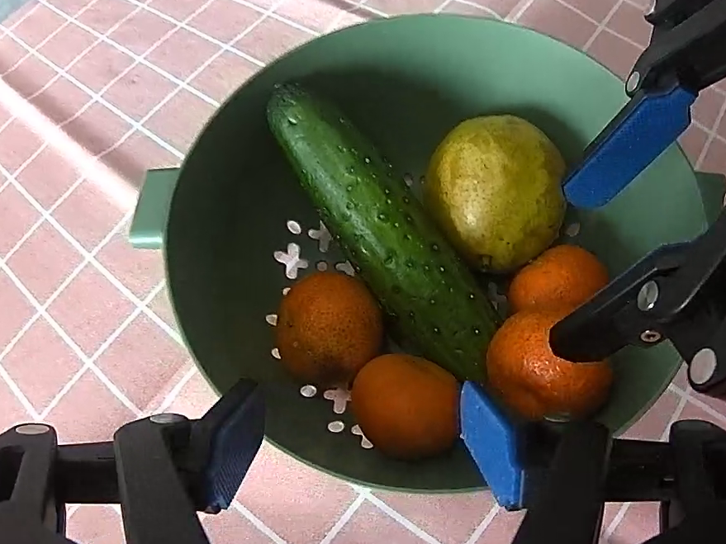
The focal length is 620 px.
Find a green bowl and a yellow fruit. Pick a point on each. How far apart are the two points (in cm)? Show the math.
Green bowl: pixel (410, 75), depth ~ 27.5 cm
Yellow fruit: pixel (493, 195), depth ~ 23.9 cm
Gap in the image plane ~ 6.5 cm
Depth gap = 27.5 - 23.9 = 3.6 cm
Straight-line distance = sqrt(gap in the image plane**2 + depth gap**2) = sqrt(6.5**2 + 3.6**2) = 7.4 cm
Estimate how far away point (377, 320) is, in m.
0.24
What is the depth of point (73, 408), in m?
0.26
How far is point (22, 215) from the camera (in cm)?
32.3
